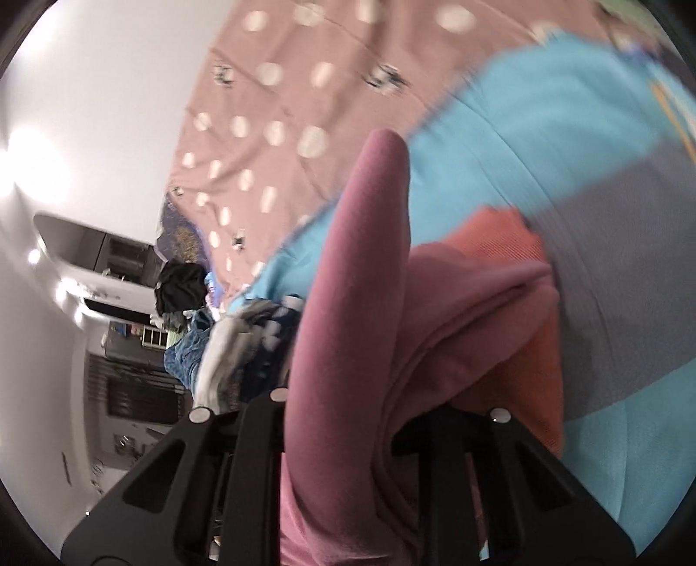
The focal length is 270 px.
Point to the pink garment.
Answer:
(356, 304)

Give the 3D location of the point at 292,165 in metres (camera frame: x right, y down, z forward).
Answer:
(-0.123, -0.244, 0.544)

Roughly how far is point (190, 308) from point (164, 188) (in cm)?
62.7

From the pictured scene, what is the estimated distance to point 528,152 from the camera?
0.670ft

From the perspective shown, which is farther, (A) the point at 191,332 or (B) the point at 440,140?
(A) the point at 191,332

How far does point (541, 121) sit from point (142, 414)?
249.49 inches

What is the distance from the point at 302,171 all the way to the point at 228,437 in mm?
531

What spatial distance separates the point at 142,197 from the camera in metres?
1.107

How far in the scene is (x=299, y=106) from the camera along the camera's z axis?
1.765ft

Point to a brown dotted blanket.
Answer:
(282, 109)

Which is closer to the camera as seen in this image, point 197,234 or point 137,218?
point 197,234

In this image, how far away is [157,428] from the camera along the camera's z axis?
3.732m

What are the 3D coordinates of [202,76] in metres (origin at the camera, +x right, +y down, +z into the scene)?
(-0.482, -0.657, 0.594)

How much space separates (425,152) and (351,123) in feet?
0.600

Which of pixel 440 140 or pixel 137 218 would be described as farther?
pixel 137 218

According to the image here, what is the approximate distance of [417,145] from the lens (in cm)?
36.3

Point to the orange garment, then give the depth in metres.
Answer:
(500, 244), 0.175 metres

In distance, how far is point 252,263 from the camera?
27.12 inches

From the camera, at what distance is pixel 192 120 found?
718 millimetres

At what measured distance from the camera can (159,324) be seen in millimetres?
2745
